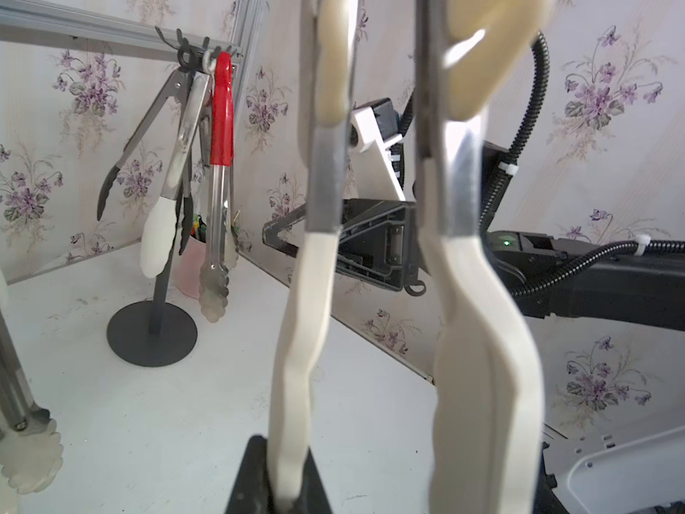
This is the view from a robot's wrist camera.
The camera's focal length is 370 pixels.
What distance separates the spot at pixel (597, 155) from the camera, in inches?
From the lens, the spot at pixel (597, 155) is about 25.4 in away.
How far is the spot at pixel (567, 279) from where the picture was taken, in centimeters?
The z-distance from the camera to the spot at pixel (567, 279) is 35.0 cm.
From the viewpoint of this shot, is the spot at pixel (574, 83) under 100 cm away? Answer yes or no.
yes
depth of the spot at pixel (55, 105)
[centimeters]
The depth of the spot at pixel (55, 105) is 50.9 cm.
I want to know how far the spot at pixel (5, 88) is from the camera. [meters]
In camera coordinates, the spot at pixel (5, 88) has a depth of 0.439 m.
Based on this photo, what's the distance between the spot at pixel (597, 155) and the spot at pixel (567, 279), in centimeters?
The spot at pixel (597, 155) and the spot at pixel (567, 279) are 39.5 cm apart.
